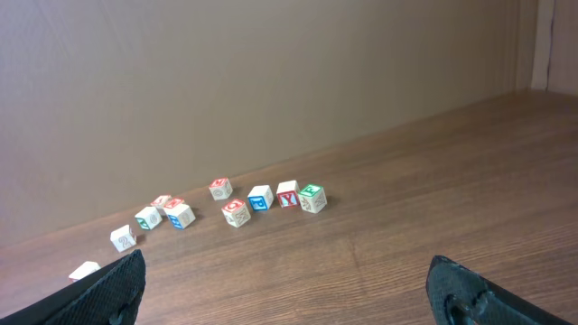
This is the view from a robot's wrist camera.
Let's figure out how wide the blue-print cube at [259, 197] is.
0.040 m.

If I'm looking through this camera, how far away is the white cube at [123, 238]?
0.494 m.

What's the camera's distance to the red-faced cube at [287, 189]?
0.463 m.

